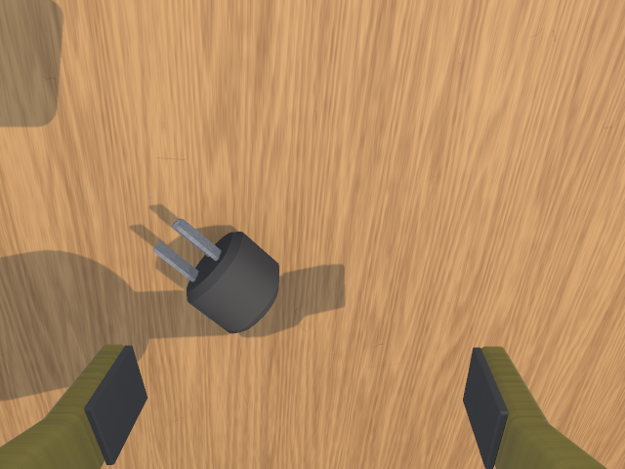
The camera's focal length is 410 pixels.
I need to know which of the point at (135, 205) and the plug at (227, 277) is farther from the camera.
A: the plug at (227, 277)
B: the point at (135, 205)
B
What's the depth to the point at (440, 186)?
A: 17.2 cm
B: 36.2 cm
A
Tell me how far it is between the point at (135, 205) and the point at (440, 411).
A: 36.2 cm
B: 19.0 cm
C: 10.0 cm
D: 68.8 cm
B
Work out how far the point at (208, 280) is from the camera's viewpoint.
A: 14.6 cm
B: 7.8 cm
A
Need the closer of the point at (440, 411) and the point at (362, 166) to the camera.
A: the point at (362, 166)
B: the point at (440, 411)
A
